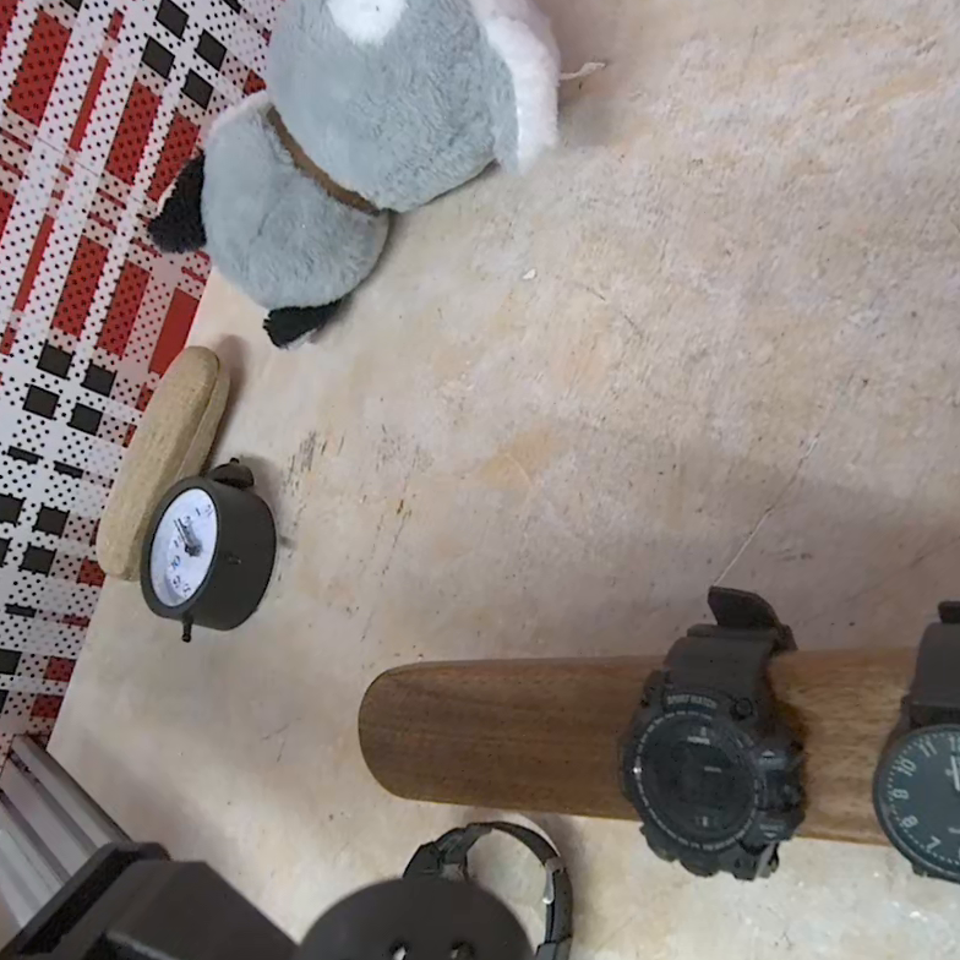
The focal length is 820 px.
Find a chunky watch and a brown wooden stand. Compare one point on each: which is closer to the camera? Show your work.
Chunky watch: at (712, 769), depth ≈ 23.2 cm
Brown wooden stand: at (500, 734), depth ≈ 29.3 cm
Depths: 23.2 < 29.3
Answer: chunky watch
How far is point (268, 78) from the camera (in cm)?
43.6
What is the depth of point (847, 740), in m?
0.225
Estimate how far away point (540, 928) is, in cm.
36.0
